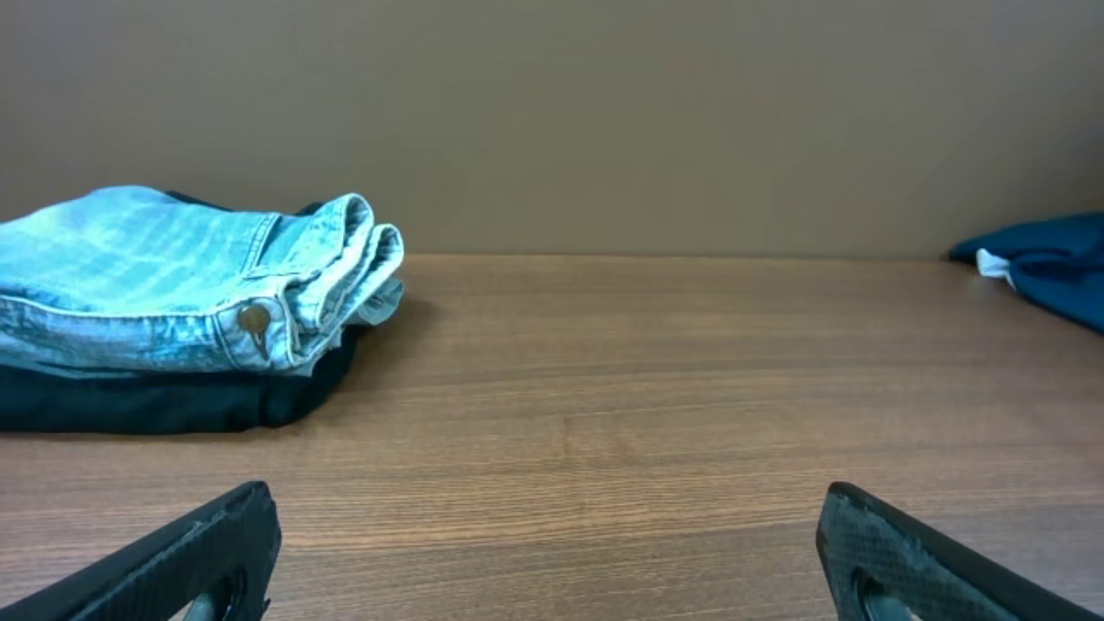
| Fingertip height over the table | 18 cm. |
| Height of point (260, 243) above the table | 6 cm. |
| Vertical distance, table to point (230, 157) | 10 cm. |
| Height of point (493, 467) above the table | 0 cm. |
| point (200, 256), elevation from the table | 5 cm. |
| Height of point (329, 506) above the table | 0 cm. |
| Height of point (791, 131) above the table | 15 cm. |
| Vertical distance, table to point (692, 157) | 12 cm. |
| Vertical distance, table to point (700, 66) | 21 cm. |
